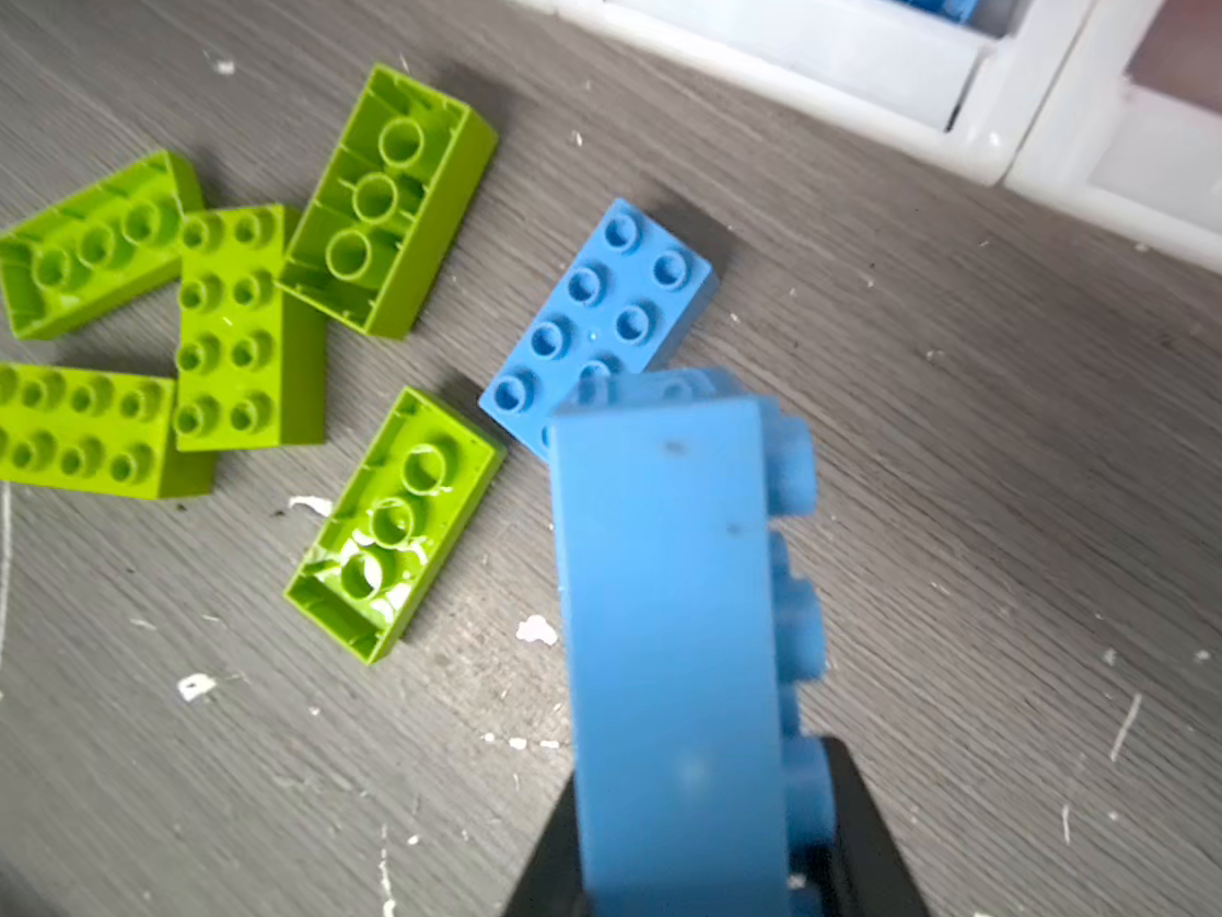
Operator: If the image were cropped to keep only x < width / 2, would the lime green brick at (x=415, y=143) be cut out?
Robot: no
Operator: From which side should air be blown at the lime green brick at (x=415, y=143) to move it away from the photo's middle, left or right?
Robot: right
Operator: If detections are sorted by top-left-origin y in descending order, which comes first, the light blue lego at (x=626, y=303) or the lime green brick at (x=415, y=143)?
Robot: the light blue lego
